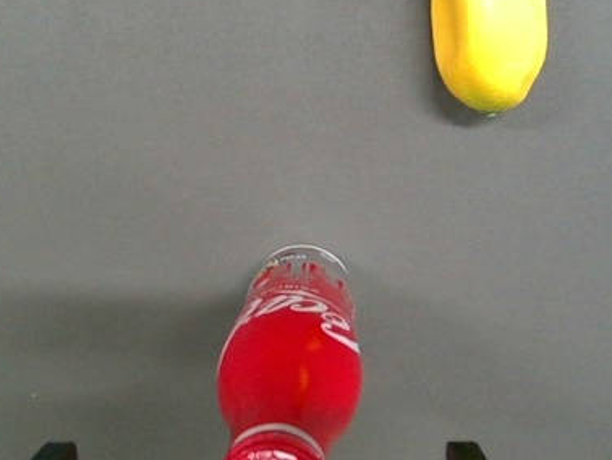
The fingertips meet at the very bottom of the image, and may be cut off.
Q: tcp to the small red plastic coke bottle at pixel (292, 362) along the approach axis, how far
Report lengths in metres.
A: about 0.039 metres
